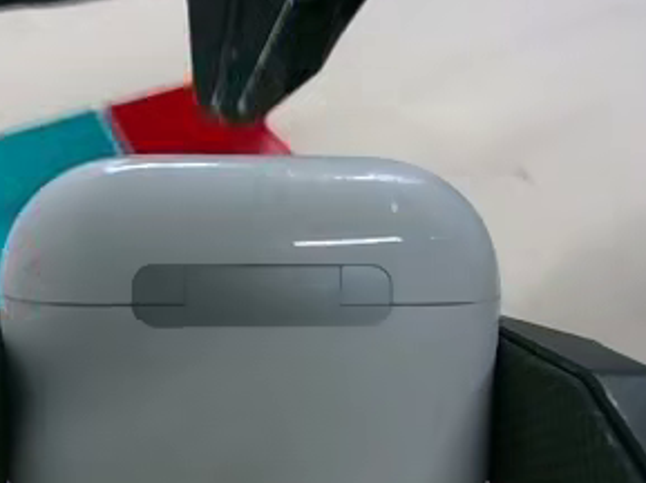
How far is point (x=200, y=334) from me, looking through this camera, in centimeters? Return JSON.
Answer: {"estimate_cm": 8.6}
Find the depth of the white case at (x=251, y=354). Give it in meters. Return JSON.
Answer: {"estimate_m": 0.087}
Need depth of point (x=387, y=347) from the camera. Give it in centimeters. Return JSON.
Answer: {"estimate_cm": 8.9}
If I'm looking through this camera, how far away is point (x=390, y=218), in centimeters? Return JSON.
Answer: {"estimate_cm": 8.8}
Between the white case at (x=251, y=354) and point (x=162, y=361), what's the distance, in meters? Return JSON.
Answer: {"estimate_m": 0.009}
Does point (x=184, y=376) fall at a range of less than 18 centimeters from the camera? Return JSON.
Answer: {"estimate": true}
